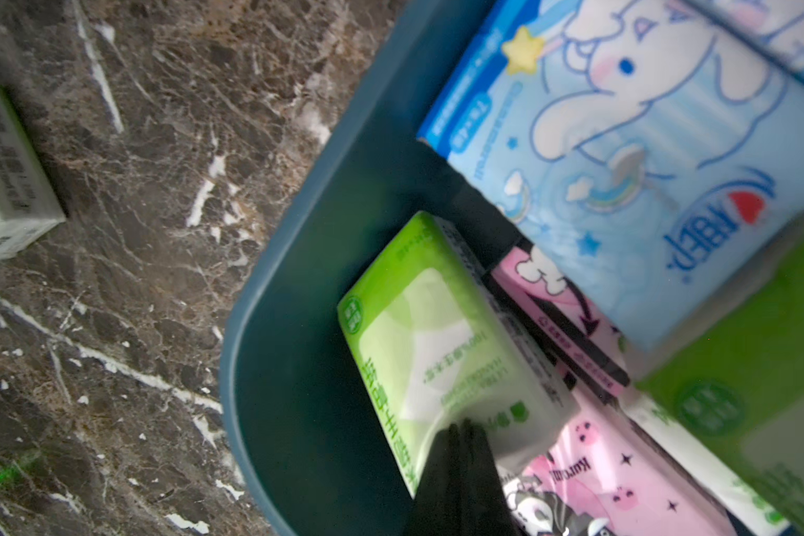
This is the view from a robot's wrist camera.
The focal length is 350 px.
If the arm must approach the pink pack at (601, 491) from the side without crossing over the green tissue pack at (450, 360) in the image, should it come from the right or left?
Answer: Right.
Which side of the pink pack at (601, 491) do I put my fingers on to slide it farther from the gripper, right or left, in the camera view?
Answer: Left.
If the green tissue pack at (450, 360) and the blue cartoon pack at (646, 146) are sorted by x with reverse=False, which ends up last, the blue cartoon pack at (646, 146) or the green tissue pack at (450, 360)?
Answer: The blue cartoon pack.
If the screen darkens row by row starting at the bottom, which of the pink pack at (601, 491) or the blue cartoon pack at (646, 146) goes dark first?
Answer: The pink pack.
